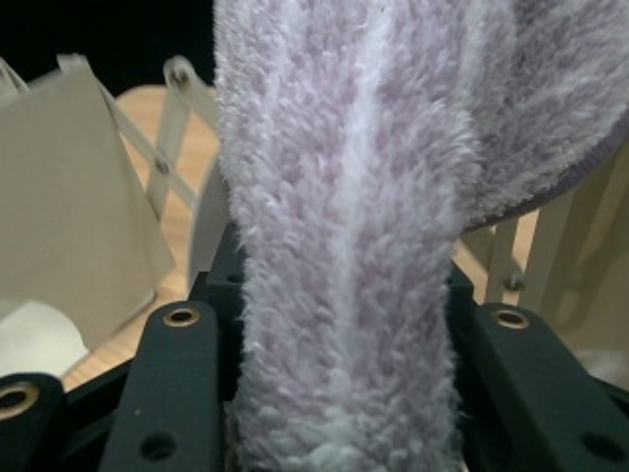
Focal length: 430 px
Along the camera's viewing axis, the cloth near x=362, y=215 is seven centimetres out.
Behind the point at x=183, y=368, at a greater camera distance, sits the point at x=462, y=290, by two centimetres.
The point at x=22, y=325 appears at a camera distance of twenty-eight centimetres.
